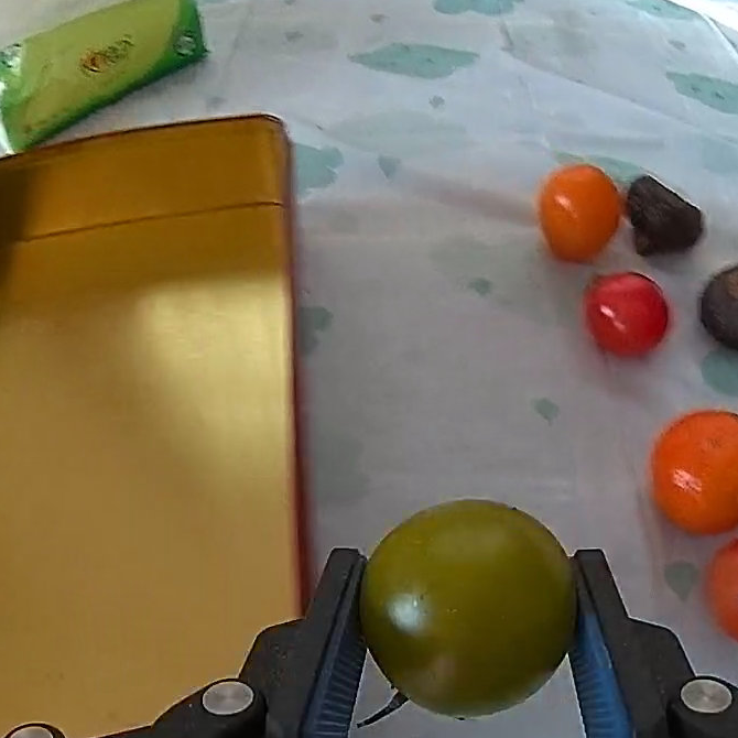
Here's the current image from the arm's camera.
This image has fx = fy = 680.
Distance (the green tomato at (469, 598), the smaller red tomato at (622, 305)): 6 inches
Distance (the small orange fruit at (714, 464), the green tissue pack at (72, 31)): 14 inches
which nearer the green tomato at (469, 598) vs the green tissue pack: The green tomato
